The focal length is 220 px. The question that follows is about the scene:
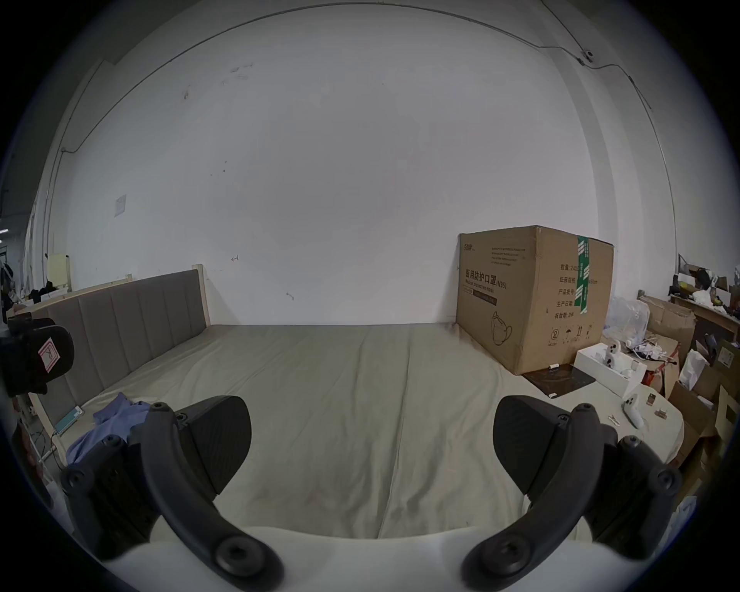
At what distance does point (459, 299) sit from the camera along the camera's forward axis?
1.145m

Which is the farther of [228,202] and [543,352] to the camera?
[228,202]

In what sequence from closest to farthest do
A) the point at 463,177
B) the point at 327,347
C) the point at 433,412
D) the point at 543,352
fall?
the point at 433,412 < the point at 543,352 < the point at 327,347 < the point at 463,177

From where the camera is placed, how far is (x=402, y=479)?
30.2cm

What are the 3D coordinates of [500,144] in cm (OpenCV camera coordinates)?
(77.6, -89.9, 94.1)

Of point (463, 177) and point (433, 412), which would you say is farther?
point (463, 177)

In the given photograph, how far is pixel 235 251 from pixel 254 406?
0.934 metres

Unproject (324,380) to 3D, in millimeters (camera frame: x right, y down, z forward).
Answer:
(-141, 262, 644)

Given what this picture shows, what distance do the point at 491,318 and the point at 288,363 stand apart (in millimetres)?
813

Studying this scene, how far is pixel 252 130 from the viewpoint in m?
0.926

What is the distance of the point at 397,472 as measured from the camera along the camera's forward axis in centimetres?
32.0

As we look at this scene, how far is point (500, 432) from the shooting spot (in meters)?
0.073

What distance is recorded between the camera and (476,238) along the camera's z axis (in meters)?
0.934

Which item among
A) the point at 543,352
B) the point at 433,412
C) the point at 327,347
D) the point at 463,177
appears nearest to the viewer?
the point at 433,412

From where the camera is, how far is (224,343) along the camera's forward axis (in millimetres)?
881

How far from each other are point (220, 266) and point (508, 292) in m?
1.451

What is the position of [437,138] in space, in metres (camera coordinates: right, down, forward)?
(0.367, -0.860, 0.958)

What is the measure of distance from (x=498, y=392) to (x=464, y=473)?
314 mm

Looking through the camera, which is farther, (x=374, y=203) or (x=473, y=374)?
(x=374, y=203)

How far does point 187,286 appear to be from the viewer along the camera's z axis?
938mm

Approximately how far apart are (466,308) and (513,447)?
1.088 meters

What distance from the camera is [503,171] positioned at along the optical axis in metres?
0.983

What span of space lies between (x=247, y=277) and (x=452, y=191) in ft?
4.018
